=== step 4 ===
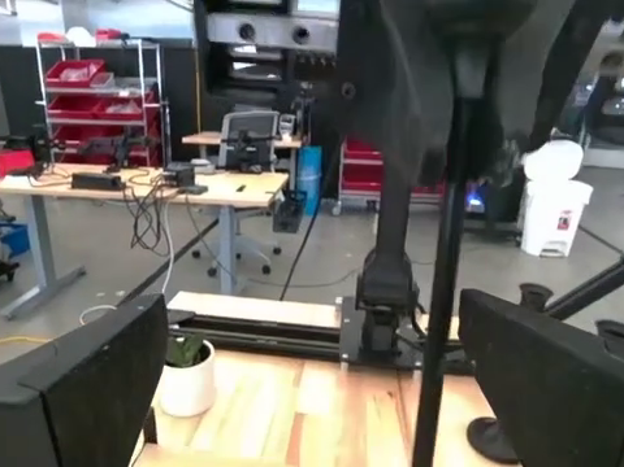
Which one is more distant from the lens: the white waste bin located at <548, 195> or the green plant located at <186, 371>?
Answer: The white waste bin
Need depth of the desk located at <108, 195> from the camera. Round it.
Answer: 1.9 m
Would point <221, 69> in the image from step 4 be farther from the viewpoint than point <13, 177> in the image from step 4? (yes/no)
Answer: No
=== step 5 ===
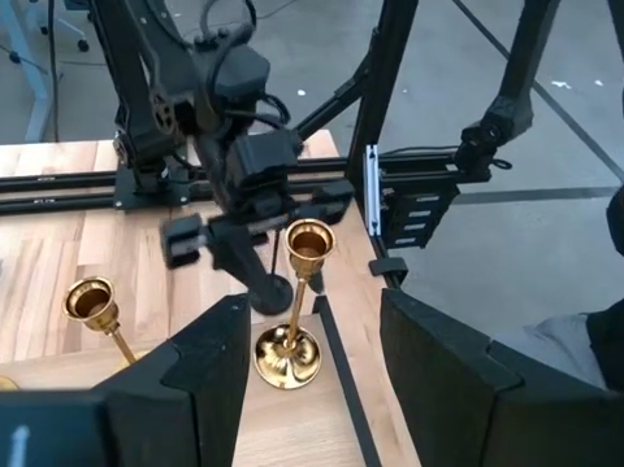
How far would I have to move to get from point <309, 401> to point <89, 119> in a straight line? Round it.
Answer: 2.2 m
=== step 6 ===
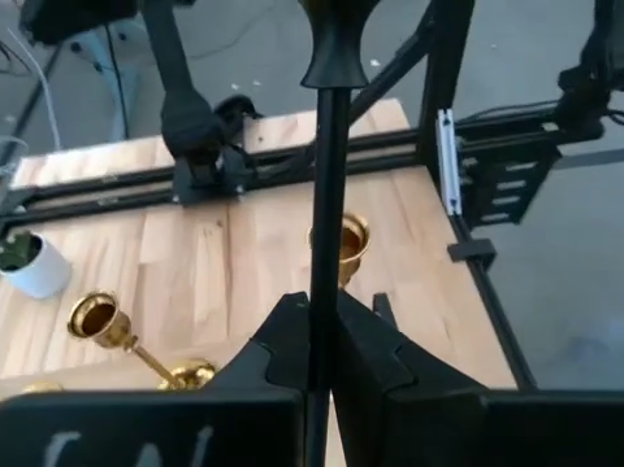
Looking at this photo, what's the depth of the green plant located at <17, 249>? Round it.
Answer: 0.6 m
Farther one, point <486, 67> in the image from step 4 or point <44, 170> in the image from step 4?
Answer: Point <44, 170> in the image from step 4
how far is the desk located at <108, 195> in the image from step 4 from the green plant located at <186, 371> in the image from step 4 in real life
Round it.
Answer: 1.7 m
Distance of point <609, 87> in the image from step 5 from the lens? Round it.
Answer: 3.0 m
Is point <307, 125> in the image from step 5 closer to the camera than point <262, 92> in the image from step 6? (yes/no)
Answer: Yes
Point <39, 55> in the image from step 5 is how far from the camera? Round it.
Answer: 2.3 m
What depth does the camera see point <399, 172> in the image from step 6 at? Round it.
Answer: 0.7 m
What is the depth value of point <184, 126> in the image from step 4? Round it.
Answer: 4.7 m
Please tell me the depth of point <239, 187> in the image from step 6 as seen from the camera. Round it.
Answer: 0.7 m
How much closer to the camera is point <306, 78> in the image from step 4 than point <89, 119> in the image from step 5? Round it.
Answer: 2.0 m
